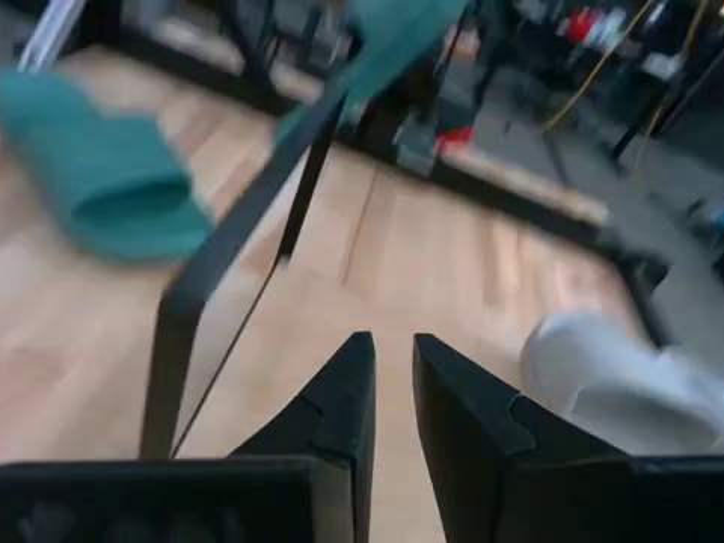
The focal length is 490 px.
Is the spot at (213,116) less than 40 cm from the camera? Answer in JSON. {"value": false}
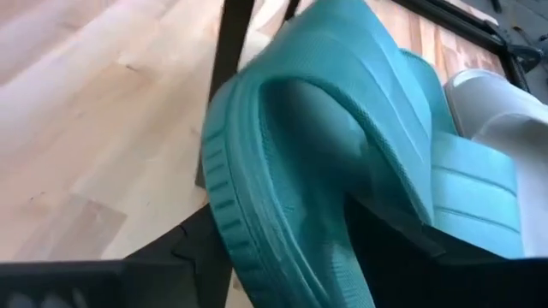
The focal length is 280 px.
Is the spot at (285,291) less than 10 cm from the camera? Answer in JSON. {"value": true}
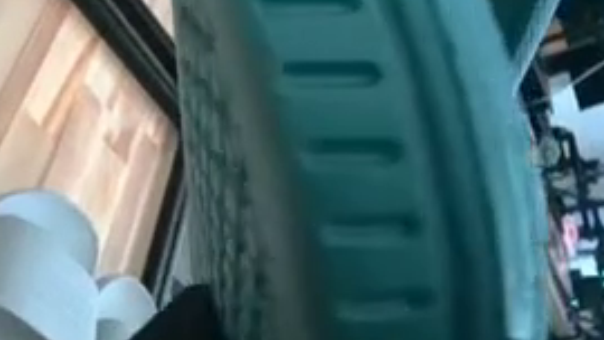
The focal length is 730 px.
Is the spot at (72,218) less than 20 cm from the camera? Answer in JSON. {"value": false}
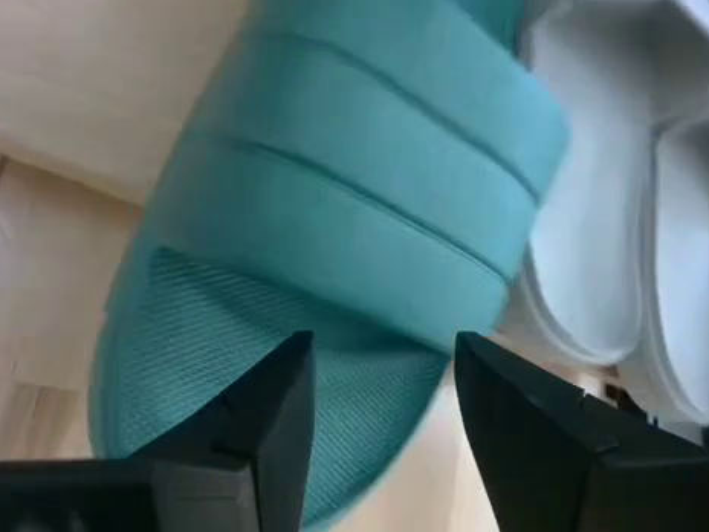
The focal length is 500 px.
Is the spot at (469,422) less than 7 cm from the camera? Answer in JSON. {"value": false}
